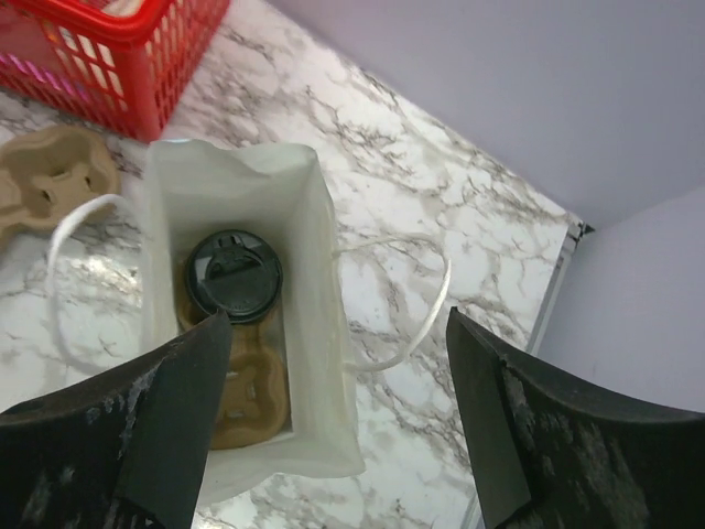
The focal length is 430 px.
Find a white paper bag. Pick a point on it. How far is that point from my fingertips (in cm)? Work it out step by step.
Where the fingertips would meet: pixel (337, 324), depth ≈ 14.9 cm
White paper bag: pixel (262, 190), depth ≈ 33.3 cm
Forward = object depth - fingertip depth = 33.3 - 14.9 = 18.4 cm
Right of the fingertips ≈ -6.5 cm
Down from the fingertips ≈ -7.9 cm
Distance = √(forward² + right² + down²) = √(18.4² + (-6.5)² + (-7.9)²) = 21.1 cm
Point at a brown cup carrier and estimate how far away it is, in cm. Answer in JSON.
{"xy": [55, 168], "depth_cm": 47.3}
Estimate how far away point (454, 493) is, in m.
0.537
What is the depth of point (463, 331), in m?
0.129
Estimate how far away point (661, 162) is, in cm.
55.4
